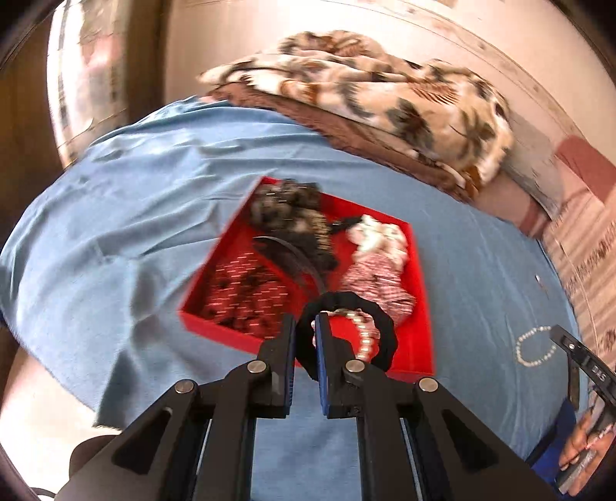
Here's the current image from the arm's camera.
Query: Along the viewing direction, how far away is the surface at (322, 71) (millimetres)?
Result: around 488 mm
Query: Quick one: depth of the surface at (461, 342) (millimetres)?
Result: around 254 mm
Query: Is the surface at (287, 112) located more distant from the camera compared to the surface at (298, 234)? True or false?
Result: true
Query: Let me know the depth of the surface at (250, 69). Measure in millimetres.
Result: around 540 mm
